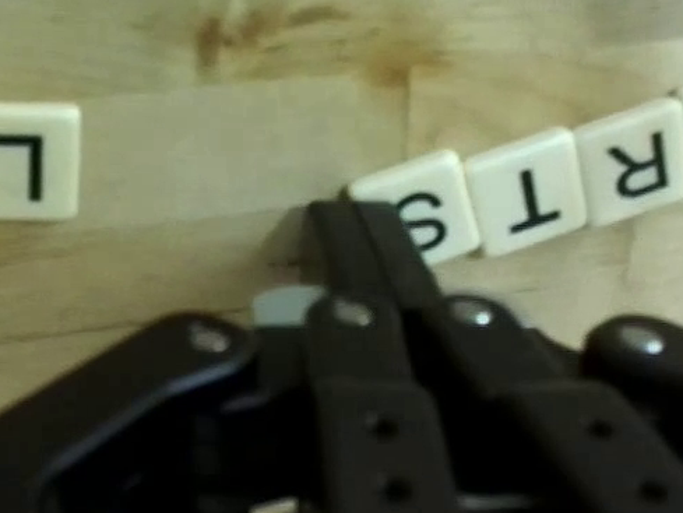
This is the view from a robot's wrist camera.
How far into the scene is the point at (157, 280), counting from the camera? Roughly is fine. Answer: 17 centimetres
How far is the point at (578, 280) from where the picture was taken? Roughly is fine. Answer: 19 centimetres
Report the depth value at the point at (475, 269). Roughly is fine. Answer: 19 centimetres
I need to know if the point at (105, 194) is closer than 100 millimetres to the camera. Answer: No
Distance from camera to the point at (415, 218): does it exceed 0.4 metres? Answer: No
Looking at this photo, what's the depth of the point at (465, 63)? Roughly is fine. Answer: 17 centimetres
